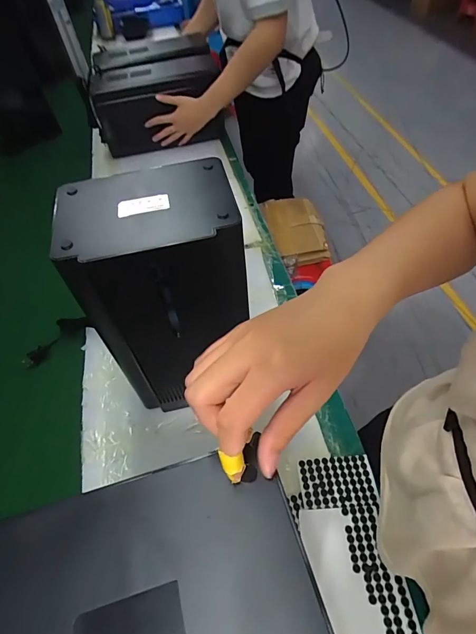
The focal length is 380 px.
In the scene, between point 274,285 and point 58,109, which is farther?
point 58,109

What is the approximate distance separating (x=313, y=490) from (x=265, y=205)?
973 millimetres

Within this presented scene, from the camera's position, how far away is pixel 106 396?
650 millimetres

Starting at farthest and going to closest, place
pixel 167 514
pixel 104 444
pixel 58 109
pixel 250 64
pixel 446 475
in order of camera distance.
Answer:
pixel 58 109 → pixel 250 64 → pixel 104 444 → pixel 446 475 → pixel 167 514

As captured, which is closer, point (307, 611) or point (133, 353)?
point (307, 611)

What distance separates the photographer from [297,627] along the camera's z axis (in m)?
0.183

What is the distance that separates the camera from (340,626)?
440 millimetres

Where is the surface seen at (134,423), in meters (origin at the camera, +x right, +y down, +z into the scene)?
(-0.172, 0.176, 0.625)

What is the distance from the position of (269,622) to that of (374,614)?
0.364m

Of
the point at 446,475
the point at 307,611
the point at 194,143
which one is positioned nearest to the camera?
the point at 307,611

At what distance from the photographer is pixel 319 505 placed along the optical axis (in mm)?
527

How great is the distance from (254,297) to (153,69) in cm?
73.8

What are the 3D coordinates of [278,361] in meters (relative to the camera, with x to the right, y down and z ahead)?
(0.022, 0.024, 0.206)

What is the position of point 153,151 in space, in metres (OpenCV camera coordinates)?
(-0.254, -0.500, 1.139)

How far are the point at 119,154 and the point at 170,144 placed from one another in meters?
0.165

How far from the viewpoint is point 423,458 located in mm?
381

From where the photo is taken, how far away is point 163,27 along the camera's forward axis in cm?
187.4

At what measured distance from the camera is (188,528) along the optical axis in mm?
214

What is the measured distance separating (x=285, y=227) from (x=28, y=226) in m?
1.027

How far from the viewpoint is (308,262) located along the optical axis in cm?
115.6

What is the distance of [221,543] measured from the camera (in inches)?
8.23

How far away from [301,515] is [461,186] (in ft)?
1.459

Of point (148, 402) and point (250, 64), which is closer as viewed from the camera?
point (148, 402)
